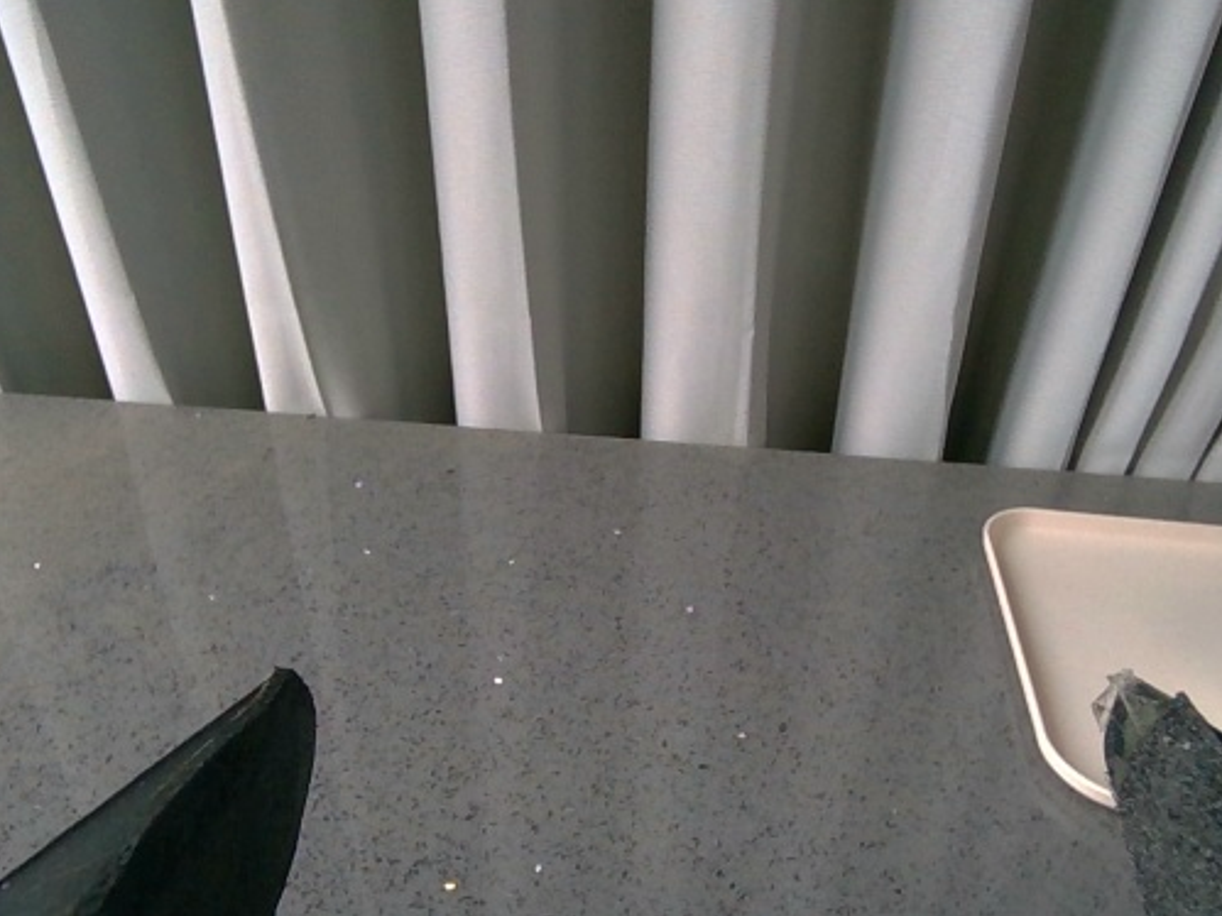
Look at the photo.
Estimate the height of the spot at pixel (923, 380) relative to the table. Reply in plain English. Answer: It's 55 mm up.
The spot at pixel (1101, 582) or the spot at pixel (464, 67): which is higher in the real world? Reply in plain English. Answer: The spot at pixel (464, 67) is higher.
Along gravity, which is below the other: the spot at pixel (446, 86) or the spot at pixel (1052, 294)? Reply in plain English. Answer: The spot at pixel (1052, 294) is lower.
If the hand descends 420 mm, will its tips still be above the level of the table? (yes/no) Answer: No
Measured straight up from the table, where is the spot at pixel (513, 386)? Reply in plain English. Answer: It's 34 mm up.
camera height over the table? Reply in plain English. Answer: It's 312 mm up.
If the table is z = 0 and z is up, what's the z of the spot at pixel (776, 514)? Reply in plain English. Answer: It's 0 mm up.
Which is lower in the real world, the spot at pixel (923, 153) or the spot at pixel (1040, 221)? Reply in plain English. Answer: It's the spot at pixel (1040, 221).
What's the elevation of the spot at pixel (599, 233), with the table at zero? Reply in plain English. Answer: Its height is 133 mm.
